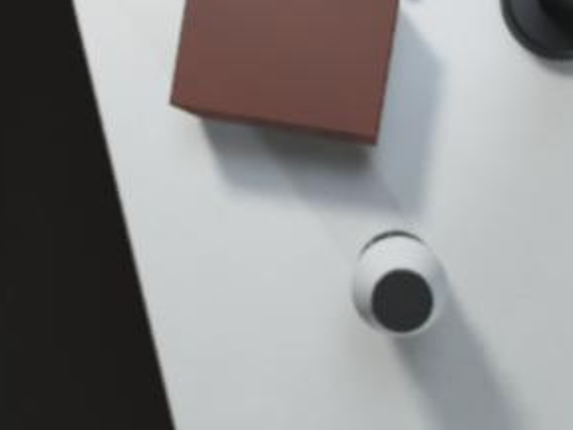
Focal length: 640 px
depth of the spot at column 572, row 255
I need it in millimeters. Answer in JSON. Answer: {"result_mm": 437}
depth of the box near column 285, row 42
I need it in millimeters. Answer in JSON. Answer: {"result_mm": 401}
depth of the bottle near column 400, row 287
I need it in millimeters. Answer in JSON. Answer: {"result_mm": 298}
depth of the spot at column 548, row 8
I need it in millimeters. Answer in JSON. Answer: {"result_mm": 406}
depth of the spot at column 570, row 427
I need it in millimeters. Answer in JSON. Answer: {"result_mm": 441}
